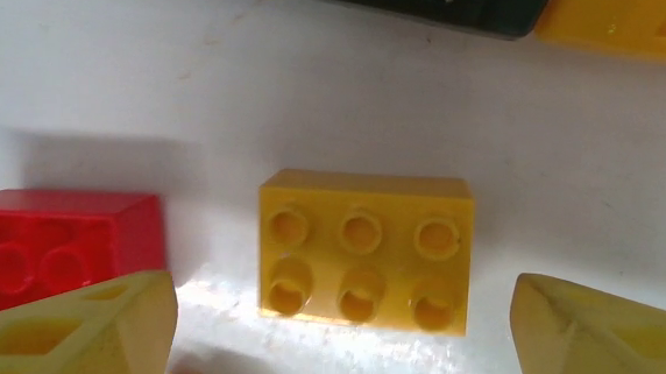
Would pushing the yellow brick at (361, 248) to the right, as seen from the camera, move it toward the red block at (39, 242)?
Answer: no
To place a cup beside the red block at (39, 242) on the side away from the yellow brick at (361, 248), should it go right or left of the red block at (39, 242) in the image?
Answer: left
